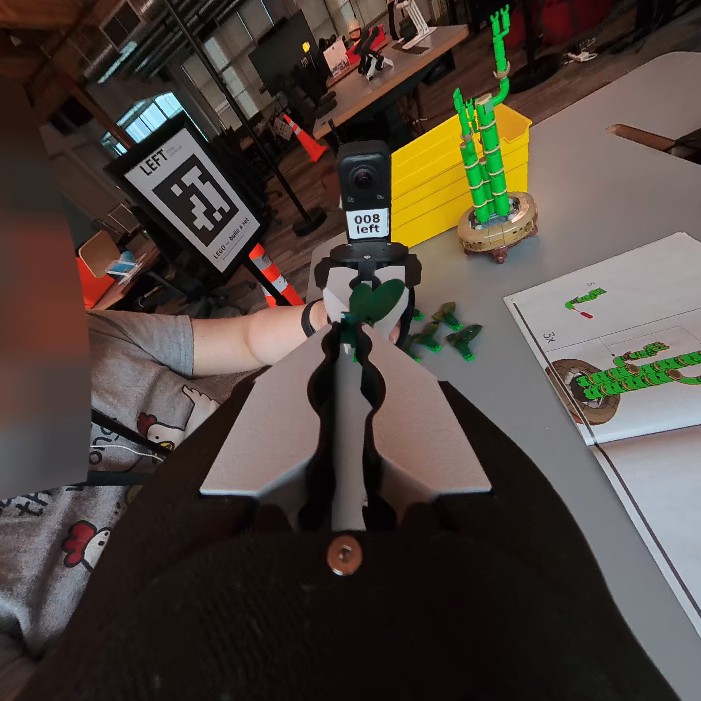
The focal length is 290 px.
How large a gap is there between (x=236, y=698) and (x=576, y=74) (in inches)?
134.64

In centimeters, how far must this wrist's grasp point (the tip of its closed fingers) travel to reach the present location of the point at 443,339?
26.0

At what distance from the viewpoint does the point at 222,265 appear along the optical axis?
0.77 meters

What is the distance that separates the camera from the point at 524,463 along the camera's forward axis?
0.07 m

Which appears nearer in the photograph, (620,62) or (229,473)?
(229,473)

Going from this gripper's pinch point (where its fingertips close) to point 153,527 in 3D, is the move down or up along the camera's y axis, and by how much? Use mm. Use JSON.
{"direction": "down", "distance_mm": 48}

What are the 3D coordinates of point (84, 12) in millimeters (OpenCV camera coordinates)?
(-3987, -5071, 4409)

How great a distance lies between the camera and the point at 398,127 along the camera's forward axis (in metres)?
1.49

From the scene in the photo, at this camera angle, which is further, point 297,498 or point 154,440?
point 154,440

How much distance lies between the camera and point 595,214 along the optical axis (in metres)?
0.38

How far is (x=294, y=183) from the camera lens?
15.109ft

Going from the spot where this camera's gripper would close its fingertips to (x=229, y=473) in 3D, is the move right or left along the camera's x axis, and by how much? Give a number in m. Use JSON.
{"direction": "left", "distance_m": 0.026}

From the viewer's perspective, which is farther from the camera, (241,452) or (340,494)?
(340,494)

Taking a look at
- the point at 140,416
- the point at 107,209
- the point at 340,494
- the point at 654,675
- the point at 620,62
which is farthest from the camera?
the point at 107,209

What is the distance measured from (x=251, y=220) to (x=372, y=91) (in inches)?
41.66

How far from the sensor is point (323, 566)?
0.05 meters

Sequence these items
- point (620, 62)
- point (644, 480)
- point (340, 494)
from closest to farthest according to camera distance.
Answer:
point (644, 480) < point (340, 494) < point (620, 62)

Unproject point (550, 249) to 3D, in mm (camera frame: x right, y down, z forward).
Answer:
(262, -133, 386)

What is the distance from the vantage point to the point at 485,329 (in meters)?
0.36

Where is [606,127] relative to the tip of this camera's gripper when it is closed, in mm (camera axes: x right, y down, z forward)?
(420, -350, 327)

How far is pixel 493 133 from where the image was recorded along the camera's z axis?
1.055 ft

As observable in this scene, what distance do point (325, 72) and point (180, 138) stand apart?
4.20 meters

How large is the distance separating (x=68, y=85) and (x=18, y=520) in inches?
291.04

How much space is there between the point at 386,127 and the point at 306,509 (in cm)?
195.3

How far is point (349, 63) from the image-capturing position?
10.611 feet

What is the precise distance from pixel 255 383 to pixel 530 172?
2.045ft

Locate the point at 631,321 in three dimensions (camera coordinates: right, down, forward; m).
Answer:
(0.269, -0.028, 0.282)
